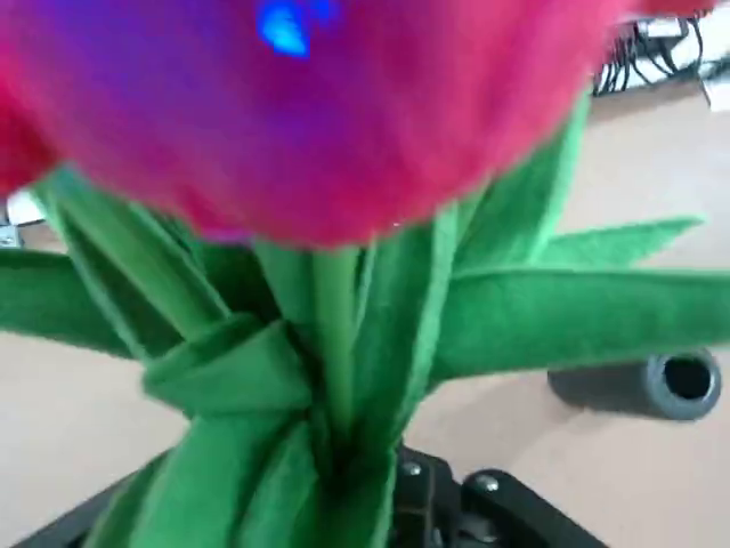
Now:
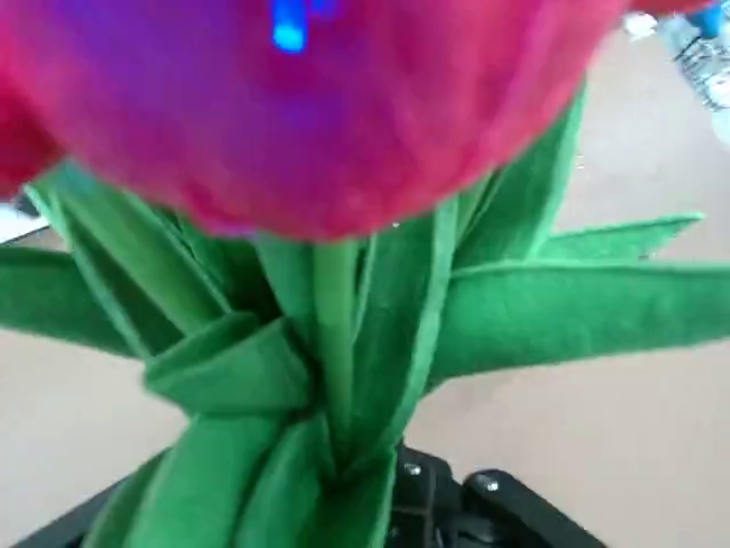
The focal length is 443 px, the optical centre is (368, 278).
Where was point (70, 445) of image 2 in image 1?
[63, 448]
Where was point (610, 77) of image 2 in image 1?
[683, 140]
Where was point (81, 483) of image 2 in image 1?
[68, 491]
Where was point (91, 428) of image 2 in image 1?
[89, 433]
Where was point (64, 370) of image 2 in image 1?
[71, 367]
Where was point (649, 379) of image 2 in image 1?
[689, 472]
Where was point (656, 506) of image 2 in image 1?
out of view
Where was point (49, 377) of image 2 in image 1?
[55, 372]
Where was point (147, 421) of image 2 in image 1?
[148, 435]
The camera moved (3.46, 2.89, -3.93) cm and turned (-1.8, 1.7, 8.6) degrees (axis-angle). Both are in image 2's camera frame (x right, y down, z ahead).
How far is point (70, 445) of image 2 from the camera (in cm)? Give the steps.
Match in image 1: (63, 448)
Lens distortion: small
Corrected for the turn = (63, 448) rotated by (1.8, -1.7, -8.6) degrees = (76, 480)
Parallax in y = 480 - 445 = 35 px
Pixels from centre = 480 - 278 = 202 px
Depth = (focal length · move down - pixels from centre · move ahead) / parallax = (443 · 2.89 - 202 · (-3.93)) / 35 = (1280.27 - (-793.86)) / 35 = 2074.13 / 35 = 59.3 cm
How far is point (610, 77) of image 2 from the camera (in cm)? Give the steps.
Match in image 1: (683, 140)
Lens distortion: small
Corrected for the turn = (683, 140) rotated by (1.8, -1.7, -8.6) degrees = (642, 83)
Parallax in x = 642 - 610 = 32 px
Pixels from centre = 642 - 368 = 274 px
Depth = (focal length · move right - pixels from centre · move ahead) / parallax = (443 · 3.46 - 274 · (-3.93)) / 32 = (1532.78 - (-1076.82)) / 32 = 2609.6 / 32 = 81.5 cm
